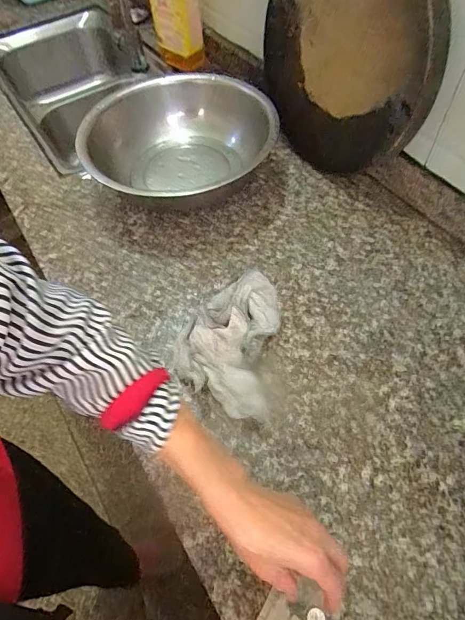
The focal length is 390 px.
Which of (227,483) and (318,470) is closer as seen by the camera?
(227,483)

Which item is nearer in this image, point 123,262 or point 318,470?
point 318,470

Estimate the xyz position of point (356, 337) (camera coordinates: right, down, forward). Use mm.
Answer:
(180, 40, 569)

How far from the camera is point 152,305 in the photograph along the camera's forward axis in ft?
2.026

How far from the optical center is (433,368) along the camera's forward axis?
53.9 cm

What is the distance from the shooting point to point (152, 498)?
1.199 m

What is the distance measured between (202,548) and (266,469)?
11.1 centimetres

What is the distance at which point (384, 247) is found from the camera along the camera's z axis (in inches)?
26.00

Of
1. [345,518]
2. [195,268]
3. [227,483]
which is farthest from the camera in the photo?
[195,268]

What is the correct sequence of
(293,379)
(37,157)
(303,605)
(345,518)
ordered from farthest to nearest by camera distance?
(37,157) → (293,379) → (345,518) → (303,605)

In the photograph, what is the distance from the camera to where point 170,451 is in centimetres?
34.7

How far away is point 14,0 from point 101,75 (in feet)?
1.331

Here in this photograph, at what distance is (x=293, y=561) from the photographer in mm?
342

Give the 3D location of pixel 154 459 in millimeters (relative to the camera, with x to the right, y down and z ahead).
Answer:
(-97, 186, 488)

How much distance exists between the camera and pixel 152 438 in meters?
0.341

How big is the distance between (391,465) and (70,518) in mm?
877

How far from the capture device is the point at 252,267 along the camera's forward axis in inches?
25.22

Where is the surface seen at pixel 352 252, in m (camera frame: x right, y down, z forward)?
(0.201, -0.097, 0.657)

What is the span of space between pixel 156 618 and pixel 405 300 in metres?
1.040

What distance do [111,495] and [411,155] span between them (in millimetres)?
1197

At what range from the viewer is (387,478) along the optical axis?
0.466 m

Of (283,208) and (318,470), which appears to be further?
(283,208)

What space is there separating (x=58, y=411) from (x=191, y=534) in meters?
1.047
